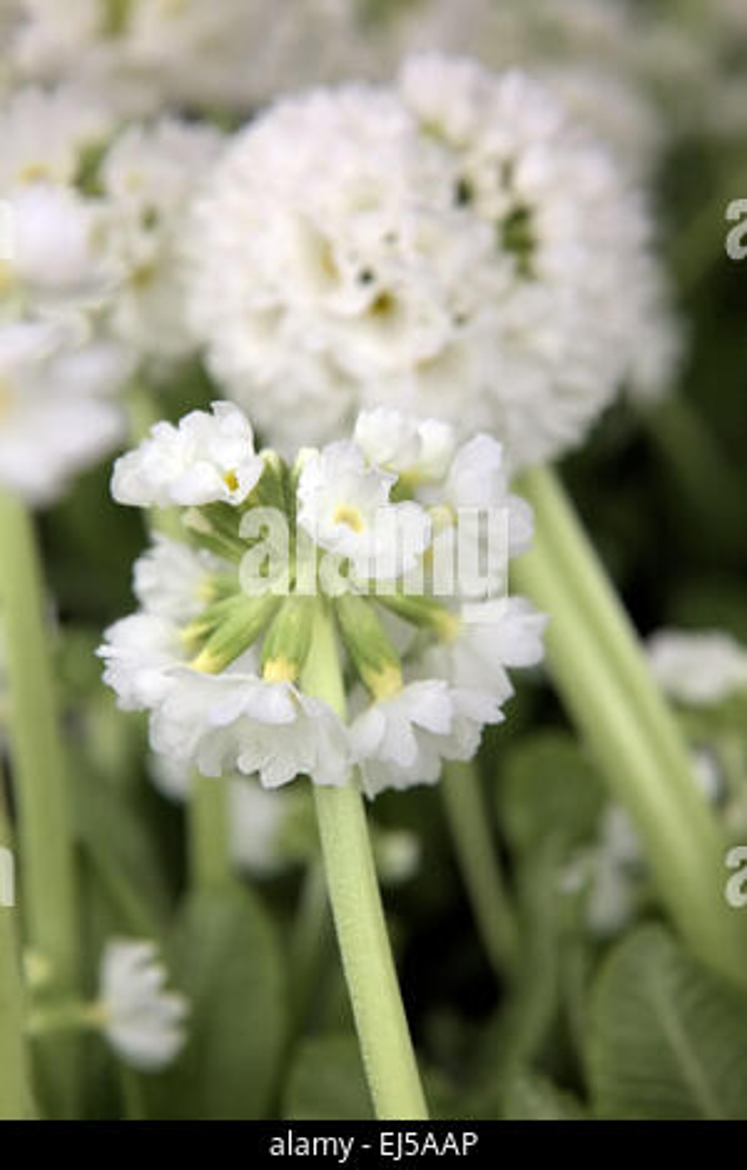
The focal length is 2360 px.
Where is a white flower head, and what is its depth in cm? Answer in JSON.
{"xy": [275, 628], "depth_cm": 25.7}
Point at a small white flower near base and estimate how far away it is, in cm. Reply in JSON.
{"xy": [190, 461], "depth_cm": 25.6}
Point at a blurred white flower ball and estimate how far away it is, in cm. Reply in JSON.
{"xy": [427, 265], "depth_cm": 32.8}
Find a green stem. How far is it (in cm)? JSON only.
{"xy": [362, 914], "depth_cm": 25.5}
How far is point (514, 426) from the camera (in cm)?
33.9
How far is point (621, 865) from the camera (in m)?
0.375
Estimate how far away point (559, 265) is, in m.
0.340
